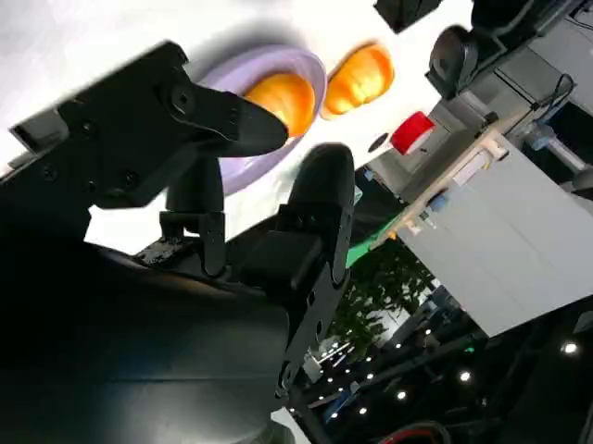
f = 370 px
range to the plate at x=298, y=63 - 33.9 cm
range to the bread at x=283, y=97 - 33.1 cm
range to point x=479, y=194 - 223.8 cm
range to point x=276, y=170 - 53.3 cm
